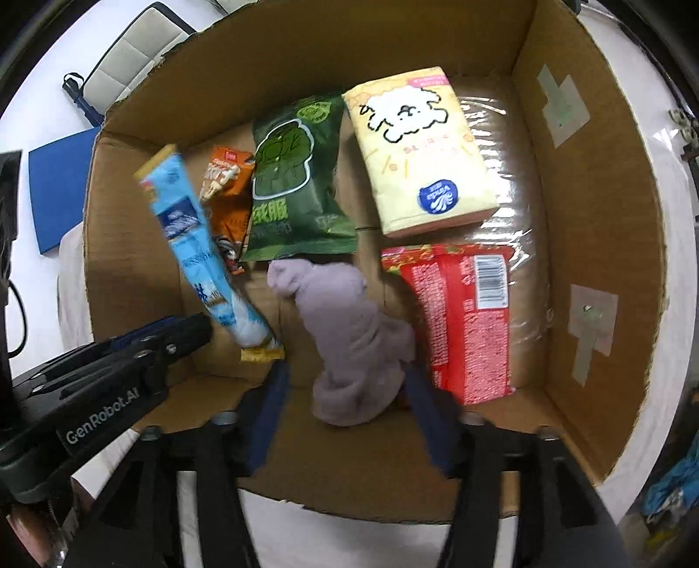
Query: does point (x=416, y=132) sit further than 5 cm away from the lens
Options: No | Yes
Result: Yes
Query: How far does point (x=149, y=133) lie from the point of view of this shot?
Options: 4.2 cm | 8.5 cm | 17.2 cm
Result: 17.2 cm
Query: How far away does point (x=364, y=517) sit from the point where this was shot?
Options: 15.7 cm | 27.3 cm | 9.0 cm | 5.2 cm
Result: 9.0 cm
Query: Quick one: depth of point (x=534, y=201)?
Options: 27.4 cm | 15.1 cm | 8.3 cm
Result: 15.1 cm
